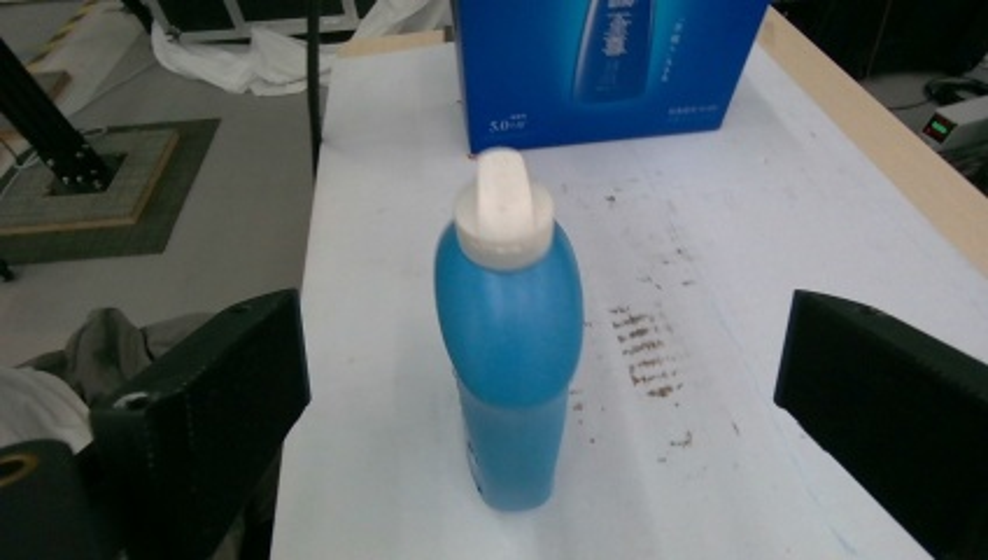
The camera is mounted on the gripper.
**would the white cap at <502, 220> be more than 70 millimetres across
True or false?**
False

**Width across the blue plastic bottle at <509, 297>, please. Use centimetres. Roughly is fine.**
Around 5 centimetres across.

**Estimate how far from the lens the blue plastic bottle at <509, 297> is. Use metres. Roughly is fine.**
It's about 0.16 metres away.

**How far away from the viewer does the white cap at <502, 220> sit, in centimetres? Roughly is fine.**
Its depth is about 15 centimetres.

